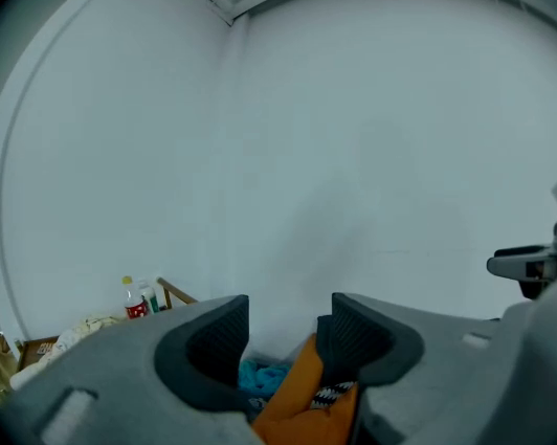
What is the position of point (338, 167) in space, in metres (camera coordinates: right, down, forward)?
(0.223, -0.209, 0.546)

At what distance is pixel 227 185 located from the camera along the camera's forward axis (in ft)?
2.688

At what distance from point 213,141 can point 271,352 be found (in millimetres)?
1260

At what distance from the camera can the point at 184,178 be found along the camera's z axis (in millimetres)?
725

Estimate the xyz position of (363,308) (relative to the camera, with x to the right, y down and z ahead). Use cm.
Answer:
(4.1, 4.3, 6.6)

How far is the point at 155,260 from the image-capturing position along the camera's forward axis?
23.94 inches

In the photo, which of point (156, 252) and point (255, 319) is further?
point (255, 319)

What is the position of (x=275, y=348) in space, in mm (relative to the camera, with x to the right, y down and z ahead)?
(-26, 678, 727)

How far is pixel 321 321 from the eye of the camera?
566mm

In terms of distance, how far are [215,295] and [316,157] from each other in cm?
89.7

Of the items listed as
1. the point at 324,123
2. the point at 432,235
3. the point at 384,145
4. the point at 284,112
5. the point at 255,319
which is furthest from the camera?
the point at 255,319

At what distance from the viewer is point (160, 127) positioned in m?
0.580

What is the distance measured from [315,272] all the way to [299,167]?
43.6cm

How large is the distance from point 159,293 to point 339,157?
37.50 inches

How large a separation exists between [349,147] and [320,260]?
1.474 ft

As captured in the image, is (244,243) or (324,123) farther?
(244,243)

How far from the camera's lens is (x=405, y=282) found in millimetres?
442

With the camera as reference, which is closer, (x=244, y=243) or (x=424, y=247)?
(x=424, y=247)

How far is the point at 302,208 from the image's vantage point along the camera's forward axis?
0.626 m

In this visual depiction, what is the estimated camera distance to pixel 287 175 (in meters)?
0.649

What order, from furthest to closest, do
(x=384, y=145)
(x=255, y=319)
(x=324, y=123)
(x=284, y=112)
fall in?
1. (x=255, y=319)
2. (x=284, y=112)
3. (x=324, y=123)
4. (x=384, y=145)

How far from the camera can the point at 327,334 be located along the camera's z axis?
0.521 meters

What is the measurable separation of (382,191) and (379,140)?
187 millimetres
